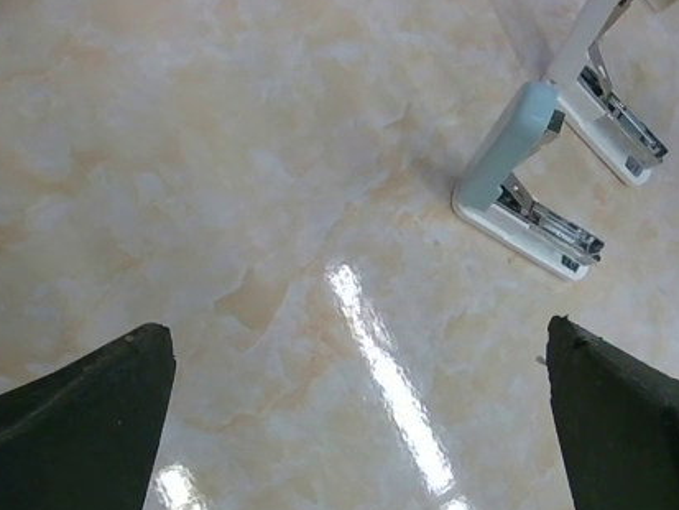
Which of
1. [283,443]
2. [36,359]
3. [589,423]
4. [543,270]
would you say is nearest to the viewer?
[589,423]

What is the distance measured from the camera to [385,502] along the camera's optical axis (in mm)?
349

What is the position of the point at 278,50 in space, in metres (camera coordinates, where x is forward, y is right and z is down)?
(0.376, -0.035, -0.120)

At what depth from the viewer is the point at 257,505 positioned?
1.062 feet

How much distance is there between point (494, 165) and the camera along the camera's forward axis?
1.088 ft

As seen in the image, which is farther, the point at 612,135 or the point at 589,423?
the point at 612,135

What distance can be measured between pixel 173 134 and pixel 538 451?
0.931 ft

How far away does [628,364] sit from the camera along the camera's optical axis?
0.111 metres

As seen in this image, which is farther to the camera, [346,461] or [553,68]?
[553,68]

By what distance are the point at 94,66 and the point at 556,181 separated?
0.976 ft

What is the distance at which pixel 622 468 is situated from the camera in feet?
0.337

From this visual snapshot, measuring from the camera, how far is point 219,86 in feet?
1.175

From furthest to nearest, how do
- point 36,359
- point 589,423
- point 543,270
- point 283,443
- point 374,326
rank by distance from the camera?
1. point 543,270
2. point 374,326
3. point 283,443
4. point 36,359
5. point 589,423

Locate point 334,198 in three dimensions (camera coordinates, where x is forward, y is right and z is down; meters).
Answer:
(0.371, -0.003, -0.033)

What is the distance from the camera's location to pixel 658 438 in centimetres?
9.0

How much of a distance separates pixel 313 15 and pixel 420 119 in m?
0.091

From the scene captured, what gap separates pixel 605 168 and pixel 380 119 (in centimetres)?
17.8

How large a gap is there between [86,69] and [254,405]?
0.194m

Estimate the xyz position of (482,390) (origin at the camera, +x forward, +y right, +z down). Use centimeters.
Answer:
(38.4, 8.6, 8.1)

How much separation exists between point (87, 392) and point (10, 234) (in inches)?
9.16

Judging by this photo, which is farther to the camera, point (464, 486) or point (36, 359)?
point (464, 486)

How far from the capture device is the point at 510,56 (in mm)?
441

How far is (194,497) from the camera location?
314 millimetres
